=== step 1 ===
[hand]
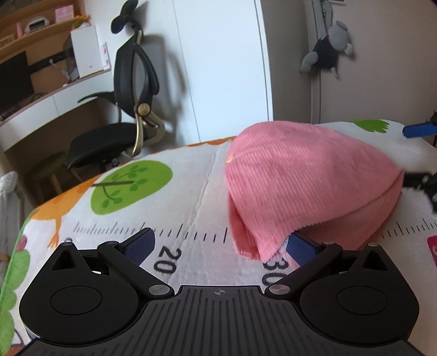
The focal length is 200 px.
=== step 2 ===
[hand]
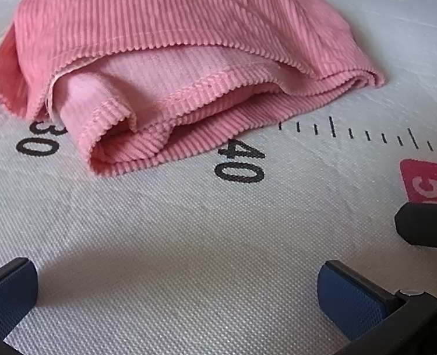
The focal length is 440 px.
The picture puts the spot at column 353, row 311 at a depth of 117 mm.
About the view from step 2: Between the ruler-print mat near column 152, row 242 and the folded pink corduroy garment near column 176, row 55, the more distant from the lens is the folded pink corduroy garment.
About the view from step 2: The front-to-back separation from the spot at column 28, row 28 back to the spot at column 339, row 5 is 154 mm.
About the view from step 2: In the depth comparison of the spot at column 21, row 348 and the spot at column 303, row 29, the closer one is the spot at column 21, row 348.
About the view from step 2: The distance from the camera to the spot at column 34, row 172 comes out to 192 mm.
